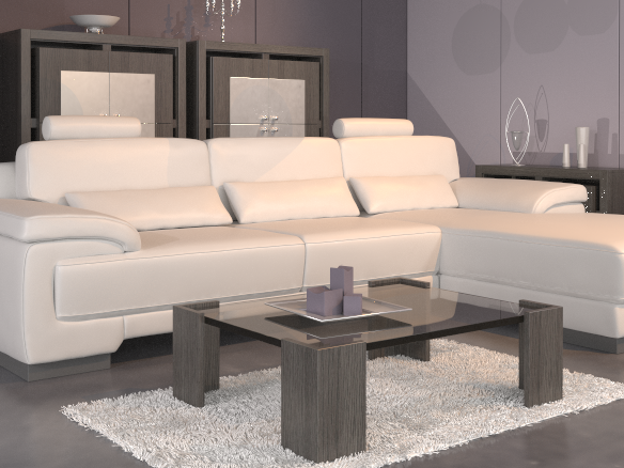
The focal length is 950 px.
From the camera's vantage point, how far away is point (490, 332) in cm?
378

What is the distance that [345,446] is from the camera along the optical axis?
234cm

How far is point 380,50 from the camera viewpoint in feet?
24.4

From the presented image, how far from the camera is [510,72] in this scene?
22.2 ft

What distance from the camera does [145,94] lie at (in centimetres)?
578

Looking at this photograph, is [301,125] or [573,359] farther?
[301,125]

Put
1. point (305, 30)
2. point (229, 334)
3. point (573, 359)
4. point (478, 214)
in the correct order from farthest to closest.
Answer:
point (305, 30), point (478, 214), point (229, 334), point (573, 359)

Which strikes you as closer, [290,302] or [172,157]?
[290,302]

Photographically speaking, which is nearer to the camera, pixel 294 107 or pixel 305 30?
pixel 294 107

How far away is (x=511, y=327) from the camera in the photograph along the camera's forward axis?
3.88m

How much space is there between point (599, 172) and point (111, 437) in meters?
4.06

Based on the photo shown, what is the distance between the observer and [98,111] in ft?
18.4

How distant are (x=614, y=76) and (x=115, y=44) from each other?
10.5 ft

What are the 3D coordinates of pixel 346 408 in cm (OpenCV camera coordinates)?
(8, 42, 233)

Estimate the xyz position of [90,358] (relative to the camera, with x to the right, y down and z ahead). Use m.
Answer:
(-0.73, 0.41, 3.17)

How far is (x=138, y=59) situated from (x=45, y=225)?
9.67ft

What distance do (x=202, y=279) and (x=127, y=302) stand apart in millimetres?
287

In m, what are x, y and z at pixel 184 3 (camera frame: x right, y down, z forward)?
(-0.87, -1.57, 6.34)

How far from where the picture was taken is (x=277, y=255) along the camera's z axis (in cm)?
352

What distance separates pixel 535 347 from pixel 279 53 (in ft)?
13.3

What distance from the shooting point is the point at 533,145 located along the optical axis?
665 centimetres

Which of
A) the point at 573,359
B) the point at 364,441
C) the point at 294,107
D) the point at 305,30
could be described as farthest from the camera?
the point at 305,30

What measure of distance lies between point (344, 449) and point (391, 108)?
17.9ft
